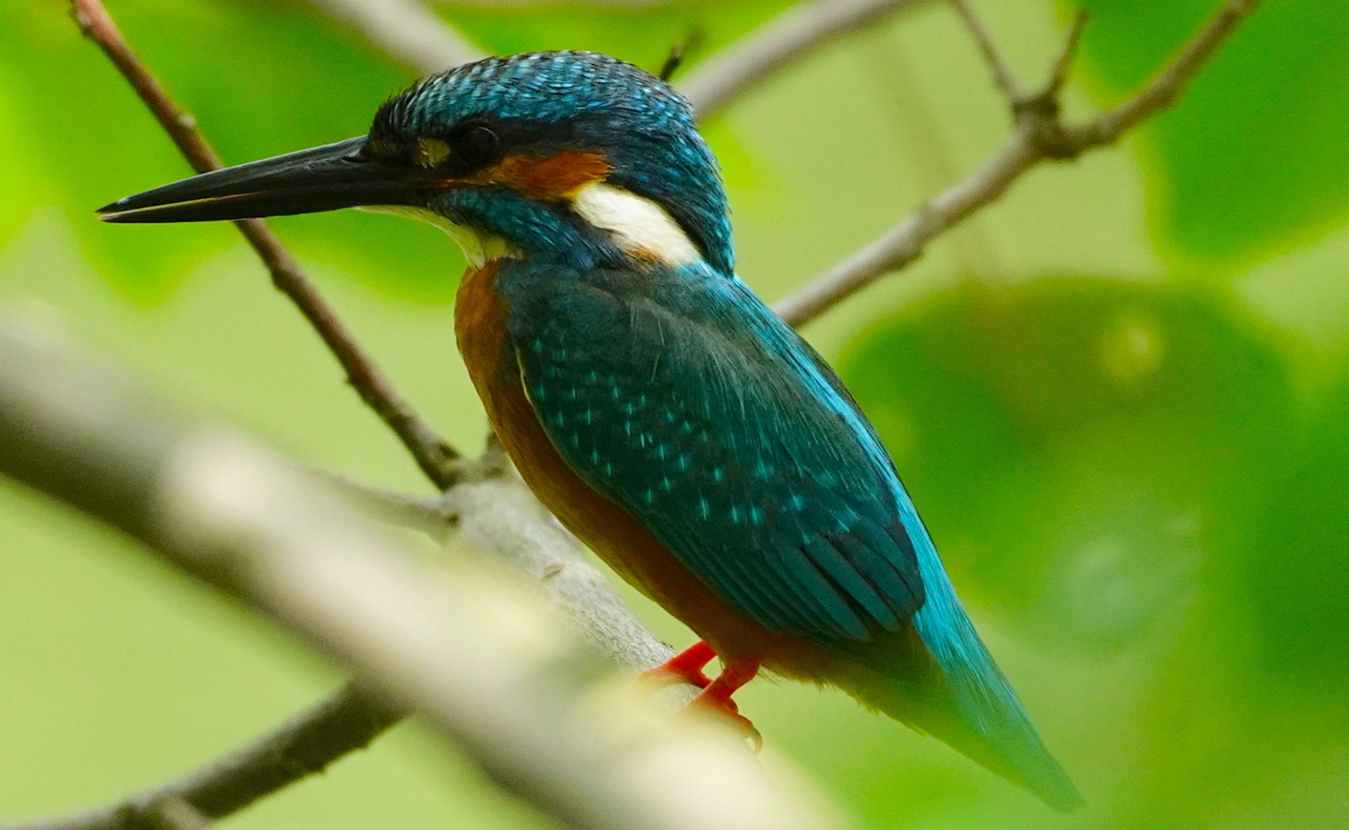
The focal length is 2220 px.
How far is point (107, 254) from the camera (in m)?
0.355
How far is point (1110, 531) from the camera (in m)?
0.314
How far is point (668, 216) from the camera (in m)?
0.337
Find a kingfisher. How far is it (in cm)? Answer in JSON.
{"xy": [660, 388], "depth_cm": 31.9}
